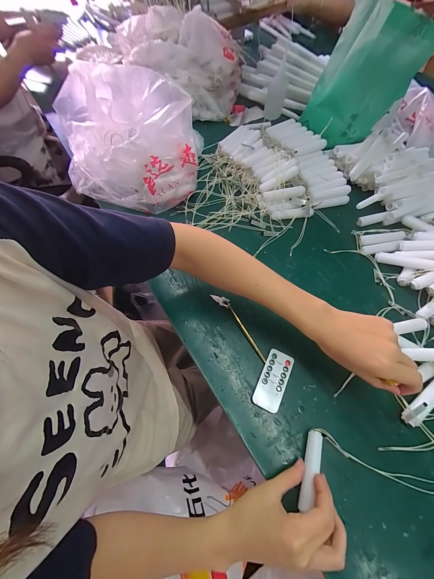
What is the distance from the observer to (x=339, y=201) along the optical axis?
513 mm

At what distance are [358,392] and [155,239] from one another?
14.06 inches

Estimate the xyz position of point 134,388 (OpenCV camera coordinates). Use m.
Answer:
(-0.164, 0.197, 0.455)

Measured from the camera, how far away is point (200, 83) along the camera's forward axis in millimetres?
627

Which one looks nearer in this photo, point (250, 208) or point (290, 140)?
point (250, 208)

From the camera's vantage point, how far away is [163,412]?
51.5 centimetres

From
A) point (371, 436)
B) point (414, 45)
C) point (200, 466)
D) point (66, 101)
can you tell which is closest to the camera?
point (371, 436)

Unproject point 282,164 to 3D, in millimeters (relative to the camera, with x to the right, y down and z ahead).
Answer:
(142, -273, 502)

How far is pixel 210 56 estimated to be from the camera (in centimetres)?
57.9

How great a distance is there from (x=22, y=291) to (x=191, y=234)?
0.595 feet

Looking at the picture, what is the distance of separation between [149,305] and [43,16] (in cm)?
101.6

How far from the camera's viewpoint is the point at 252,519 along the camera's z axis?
0.809 ft

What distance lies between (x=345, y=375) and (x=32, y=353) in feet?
1.29

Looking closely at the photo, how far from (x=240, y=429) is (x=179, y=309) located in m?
0.20

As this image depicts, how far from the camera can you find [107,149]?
382 mm

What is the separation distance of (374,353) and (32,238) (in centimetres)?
35.2

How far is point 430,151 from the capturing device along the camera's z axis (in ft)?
1.89

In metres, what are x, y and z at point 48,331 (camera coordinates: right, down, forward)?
(-0.170, 0.042, 0.232)

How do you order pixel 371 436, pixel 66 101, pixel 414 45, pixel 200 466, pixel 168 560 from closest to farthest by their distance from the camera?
pixel 168 560 < pixel 371 436 < pixel 414 45 < pixel 66 101 < pixel 200 466

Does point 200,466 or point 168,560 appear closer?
point 168,560

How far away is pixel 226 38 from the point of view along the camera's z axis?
1.894 ft

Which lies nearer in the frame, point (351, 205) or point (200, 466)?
point (351, 205)

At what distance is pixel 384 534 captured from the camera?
0.27 m
